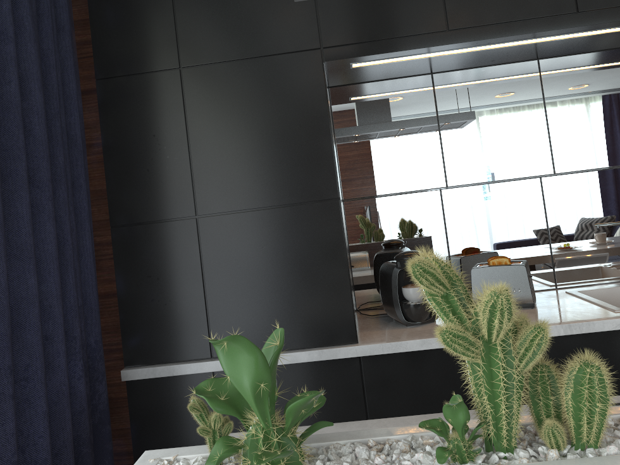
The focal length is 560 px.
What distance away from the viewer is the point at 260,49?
217 centimetres

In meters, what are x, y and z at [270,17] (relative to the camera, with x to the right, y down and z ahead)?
(-0.16, -0.86, 2.16)

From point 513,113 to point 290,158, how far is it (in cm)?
114

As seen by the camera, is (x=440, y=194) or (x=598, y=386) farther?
(x=440, y=194)

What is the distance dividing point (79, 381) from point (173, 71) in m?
1.20

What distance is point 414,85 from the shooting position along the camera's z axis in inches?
102

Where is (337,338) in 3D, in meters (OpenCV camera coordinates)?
(0.11, 0.40, 2.20)

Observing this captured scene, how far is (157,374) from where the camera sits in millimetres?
2230

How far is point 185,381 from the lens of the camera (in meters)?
2.26

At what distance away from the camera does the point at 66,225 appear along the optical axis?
6.43 ft

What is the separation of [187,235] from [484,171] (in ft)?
4.55

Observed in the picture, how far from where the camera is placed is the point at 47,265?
1835 mm

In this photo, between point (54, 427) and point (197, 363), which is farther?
point (197, 363)

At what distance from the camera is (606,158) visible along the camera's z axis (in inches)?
101

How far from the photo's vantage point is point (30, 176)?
182 cm

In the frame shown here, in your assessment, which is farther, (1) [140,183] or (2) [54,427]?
(1) [140,183]

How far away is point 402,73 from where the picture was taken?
8.30 ft

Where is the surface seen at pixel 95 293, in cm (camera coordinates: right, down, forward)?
(-82, 23, 217)

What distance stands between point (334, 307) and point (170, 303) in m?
0.65

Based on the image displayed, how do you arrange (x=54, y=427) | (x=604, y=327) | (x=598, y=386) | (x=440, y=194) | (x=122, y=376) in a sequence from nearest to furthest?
(x=598, y=386), (x=54, y=427), (x=604, y=327), (x=122, y=376), (x=440, y=194)

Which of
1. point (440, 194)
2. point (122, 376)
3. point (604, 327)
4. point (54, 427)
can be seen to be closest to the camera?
point (54, 427)

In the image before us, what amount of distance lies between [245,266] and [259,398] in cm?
150

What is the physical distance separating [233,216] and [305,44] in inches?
29.1
